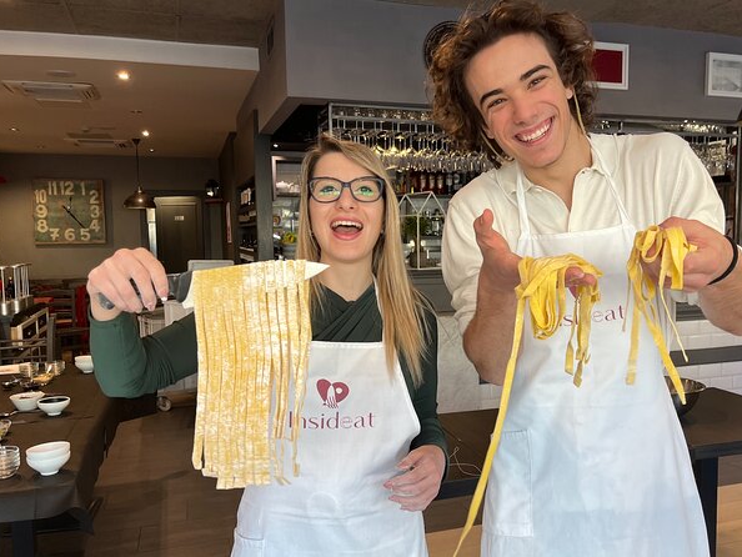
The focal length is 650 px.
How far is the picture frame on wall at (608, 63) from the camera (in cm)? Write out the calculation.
Endpoints: (610, 42), (610, 89)
Real size ≈ 37.4 cm
Size in the image = 89 - 42 = 47 px
Depth = focal length · real size / size in the image = 650 · 37.4 / 47 = 517.2 cm
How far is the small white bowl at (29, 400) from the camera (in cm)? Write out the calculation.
Endpoints: (9, 399), (44, 395)
Real size ≈ 15.5 cm
Size in the image = √((44 - 9)² + (399 - 395)²) = 35 px
Depth = focal length · real size / size in the image = 650 · 15.5 / 35 = 287.9 cm
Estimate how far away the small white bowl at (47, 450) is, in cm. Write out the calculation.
Endpoints: (25, 453), (70, 446)
Real size ≈ 14.9 cm
Size in the image = √((70 - 25)² + (453 - 446)²) = 46 px
Depth = focal length · real size / size in the image = 650 · 14.9 / 46 = 210.5 cm
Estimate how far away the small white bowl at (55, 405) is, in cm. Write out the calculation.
Endpoints: (37, 405), (70, 403)
Real size ≈ 14.0 cm
Size in the image = √((70 - 37)² + (405 - 403)²) = 33 px
Depth = focal length · real size / size in the image = 650 · 14.0 / 33 = 275.8 cm
